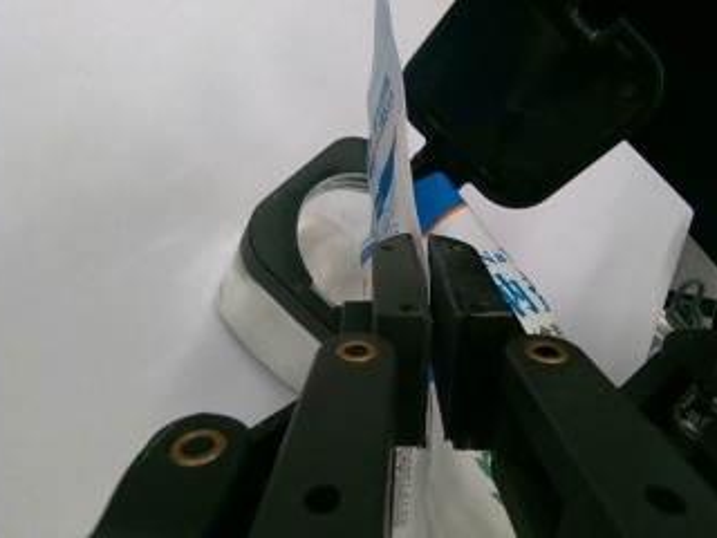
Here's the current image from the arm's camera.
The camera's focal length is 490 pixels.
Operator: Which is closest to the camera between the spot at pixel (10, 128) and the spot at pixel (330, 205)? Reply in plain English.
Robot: Between the spot at pixel (10, 128) and the spot at pixel (330, 205), the lens is nearest to the spot at pixel (330, 205).
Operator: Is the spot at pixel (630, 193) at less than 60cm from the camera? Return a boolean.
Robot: true
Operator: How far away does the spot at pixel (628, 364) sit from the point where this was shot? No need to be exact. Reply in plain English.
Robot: The spot at pixel (628, 364) sits 32cm from the camera.
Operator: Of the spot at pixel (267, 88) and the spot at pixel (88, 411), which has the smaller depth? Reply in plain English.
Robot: Between the spot at pixel (267, 88) and the spot at pixel (88, 411), the one closer to the camera is the spot at pixel (88, 411).
